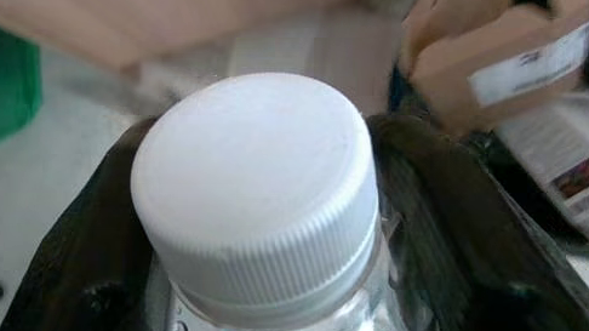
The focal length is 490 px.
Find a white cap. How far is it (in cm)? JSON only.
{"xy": [253, 180], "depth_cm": 6.3}
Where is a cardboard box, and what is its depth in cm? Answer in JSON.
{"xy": [485, 58], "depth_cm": 38.7}
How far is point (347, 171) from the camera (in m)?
0.062
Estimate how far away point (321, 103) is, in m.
0.071
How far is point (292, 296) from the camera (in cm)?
6.2
